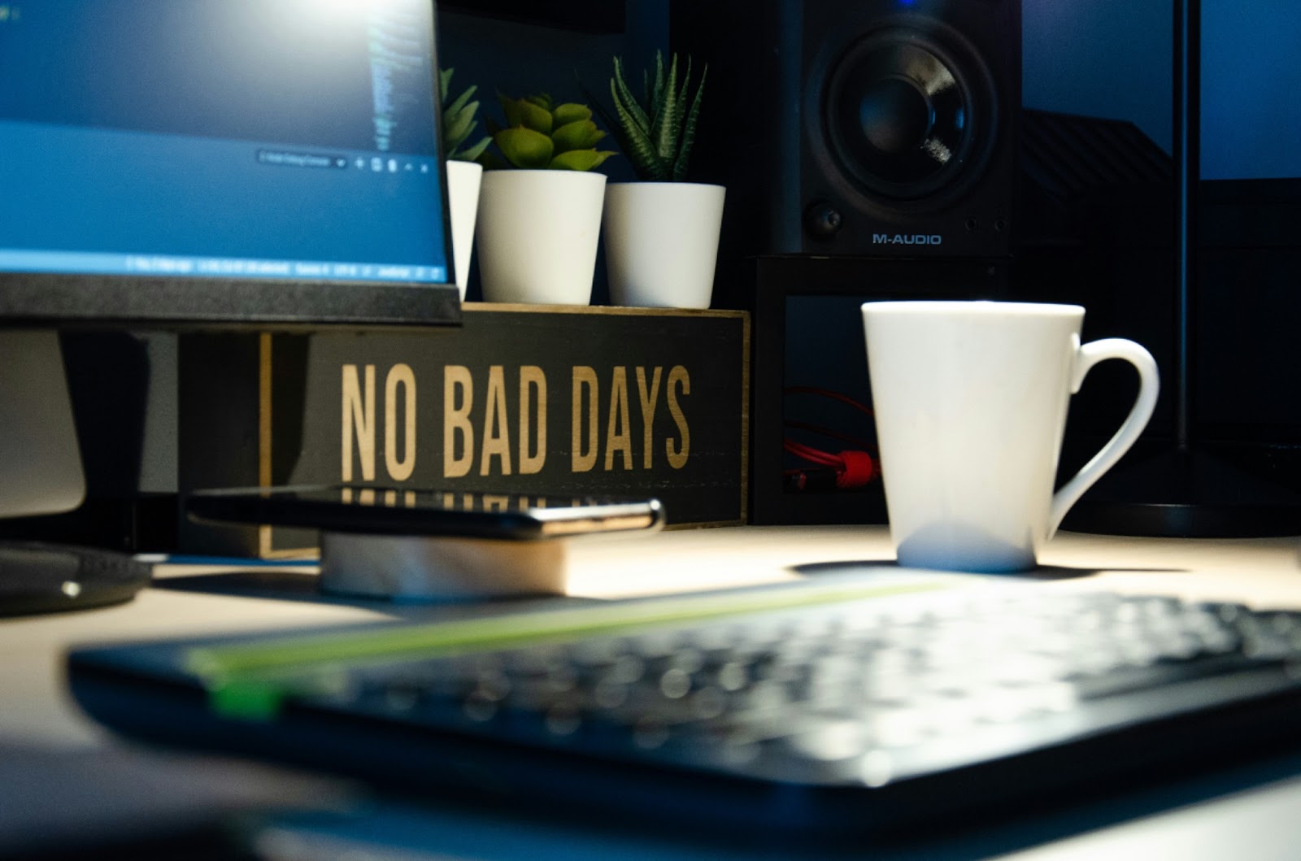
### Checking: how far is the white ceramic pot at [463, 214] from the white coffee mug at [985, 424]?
Estimated: 26.1 centimeters.

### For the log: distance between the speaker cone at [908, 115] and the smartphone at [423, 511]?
That's roughly 42.2 centimeters.

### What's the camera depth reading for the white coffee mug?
100.3 centimeters.

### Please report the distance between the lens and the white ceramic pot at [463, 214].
I'd estimate 111.0 centimeters.

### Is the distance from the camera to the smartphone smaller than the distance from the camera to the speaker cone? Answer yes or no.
Yes.

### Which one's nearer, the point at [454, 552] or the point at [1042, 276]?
The closer one is the point at [454, 552].

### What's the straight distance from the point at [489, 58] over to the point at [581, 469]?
It comes to 26.9 centimeters.

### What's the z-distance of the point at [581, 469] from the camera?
114.3 centimeters, roughly.

